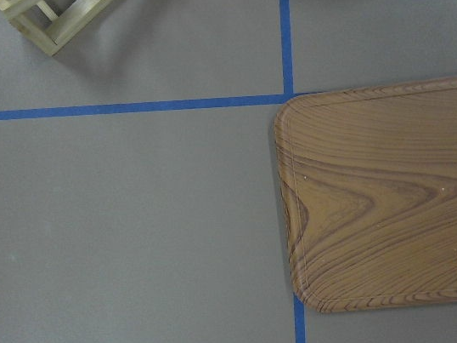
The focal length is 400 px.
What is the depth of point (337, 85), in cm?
40.4
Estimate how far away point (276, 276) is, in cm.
40.1
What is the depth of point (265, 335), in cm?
40.0
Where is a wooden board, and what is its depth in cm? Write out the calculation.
Pixel: (379, 163)
Endpoints: (375, 88), (395, 306)
Size in pixels = sqrt((395 - 375)^2 + (306 - 88)^2) = 219 px
True size ≈ 21.3 cm
Depth = focal length * true size / size in pixels = 400 * 21.3 / 219 = 38.9 cm
